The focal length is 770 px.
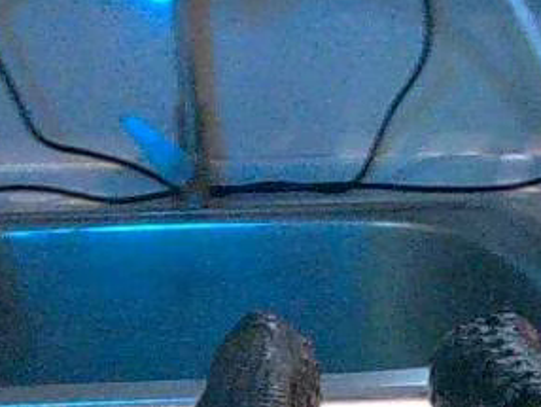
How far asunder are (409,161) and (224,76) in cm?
18.9

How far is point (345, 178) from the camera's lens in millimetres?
722

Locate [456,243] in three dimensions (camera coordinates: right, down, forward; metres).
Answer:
(0.142, 0.030, 0.568)

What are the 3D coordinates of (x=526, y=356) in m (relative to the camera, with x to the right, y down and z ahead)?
(0.029, 0.017, 0.083)

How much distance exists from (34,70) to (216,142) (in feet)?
0.56

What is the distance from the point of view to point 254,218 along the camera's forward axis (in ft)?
2.10

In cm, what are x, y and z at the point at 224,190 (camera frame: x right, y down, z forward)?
(-4.2, -1.1, 71.2)

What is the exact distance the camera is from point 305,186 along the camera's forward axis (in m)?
0.72

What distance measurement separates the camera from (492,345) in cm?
8.8

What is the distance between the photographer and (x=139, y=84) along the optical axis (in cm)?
70.2

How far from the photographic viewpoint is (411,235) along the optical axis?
1.970 feet

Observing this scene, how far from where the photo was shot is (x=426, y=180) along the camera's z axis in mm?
719

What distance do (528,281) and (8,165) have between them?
19.02 inches

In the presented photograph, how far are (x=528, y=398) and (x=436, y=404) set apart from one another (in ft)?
0.09

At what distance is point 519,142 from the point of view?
0.72 metres

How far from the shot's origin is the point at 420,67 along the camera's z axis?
70.1 centimetres

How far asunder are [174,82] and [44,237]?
18.3cm
